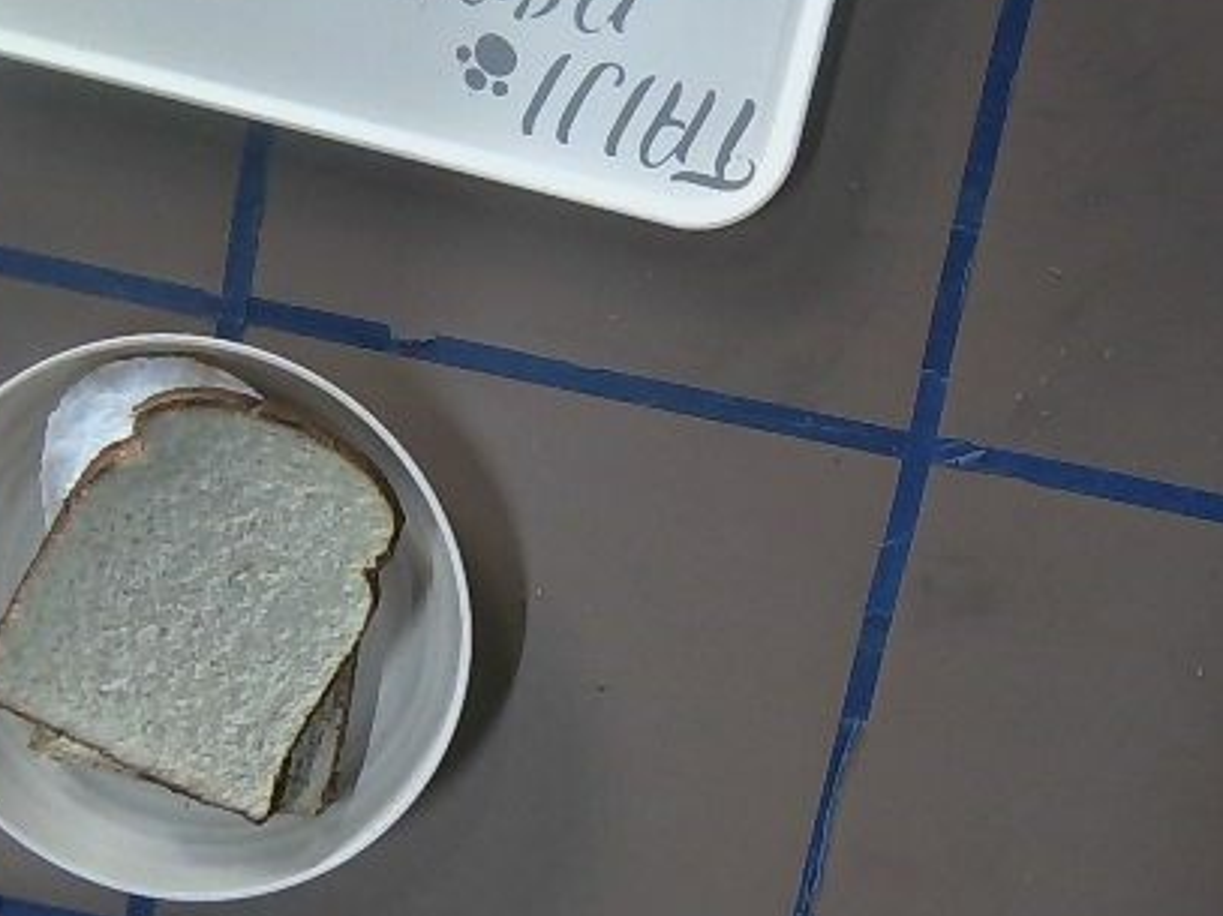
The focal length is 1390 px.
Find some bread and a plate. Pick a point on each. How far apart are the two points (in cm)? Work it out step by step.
Bread: pixel (193, 605), depth ≈ 46.1 cm
Plate: pixel (127, 833), depth ≈ 50.3 cm
Offset across the image ≈ 9.4 cm
Depth offset = 50.3 - 46.1 = 4.2 cm
Distance = √(offset across the image² + depth offset²) = √(9.4² + 4.2²) = 10.3 cm
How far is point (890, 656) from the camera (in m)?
0.503
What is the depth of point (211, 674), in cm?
46.8
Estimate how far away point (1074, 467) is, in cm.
49.2
